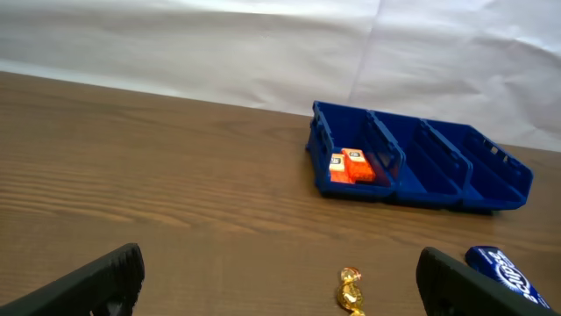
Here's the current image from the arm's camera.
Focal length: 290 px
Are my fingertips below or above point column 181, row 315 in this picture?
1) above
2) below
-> 1
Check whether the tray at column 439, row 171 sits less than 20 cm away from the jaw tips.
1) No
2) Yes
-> 1
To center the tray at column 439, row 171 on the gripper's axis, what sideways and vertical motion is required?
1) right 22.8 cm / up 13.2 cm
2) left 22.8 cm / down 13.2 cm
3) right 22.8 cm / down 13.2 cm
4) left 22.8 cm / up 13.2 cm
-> 3
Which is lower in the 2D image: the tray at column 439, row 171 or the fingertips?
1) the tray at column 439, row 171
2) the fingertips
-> 2
